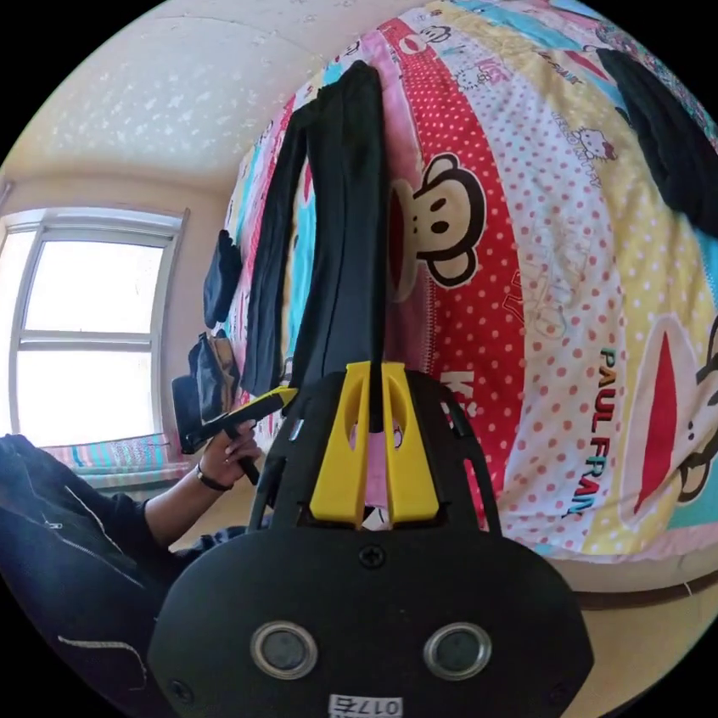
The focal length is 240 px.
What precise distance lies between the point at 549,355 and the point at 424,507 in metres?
0.17

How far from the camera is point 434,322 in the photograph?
239 millimetres

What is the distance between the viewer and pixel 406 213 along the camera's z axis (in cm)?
27.2

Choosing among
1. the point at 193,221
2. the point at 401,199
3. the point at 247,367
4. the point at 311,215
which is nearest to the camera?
the point at 401,199

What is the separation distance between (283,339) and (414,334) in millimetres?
315

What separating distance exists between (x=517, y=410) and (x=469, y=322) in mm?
92

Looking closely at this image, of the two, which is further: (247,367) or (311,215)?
(247,367)

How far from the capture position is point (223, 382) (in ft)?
2.34

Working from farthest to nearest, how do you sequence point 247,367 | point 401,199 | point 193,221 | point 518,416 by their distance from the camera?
1. point 193,221
2. point 247,367
3. point 401,199
4. point 518,416

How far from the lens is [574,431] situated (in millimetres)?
127

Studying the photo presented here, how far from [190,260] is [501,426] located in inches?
80.33

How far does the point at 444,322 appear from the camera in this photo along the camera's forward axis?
23.1 cm

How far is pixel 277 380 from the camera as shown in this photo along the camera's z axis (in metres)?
0.49

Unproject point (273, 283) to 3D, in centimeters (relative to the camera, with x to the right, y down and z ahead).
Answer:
(-19.5, -17.2, 51.2)

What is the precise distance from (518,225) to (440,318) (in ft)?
0.41

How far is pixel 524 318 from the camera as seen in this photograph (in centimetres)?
17.3

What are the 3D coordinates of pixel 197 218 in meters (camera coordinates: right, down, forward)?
(-1.227, -1.067, 1.388)

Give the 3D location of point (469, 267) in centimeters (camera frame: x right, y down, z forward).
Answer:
(10.9, -9.2, 21.2)

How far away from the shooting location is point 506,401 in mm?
177

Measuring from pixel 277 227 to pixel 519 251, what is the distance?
21.36 inches

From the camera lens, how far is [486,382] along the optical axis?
193mm

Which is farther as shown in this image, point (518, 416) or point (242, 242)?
point (242, 242)

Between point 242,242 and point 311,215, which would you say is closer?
point 311,215
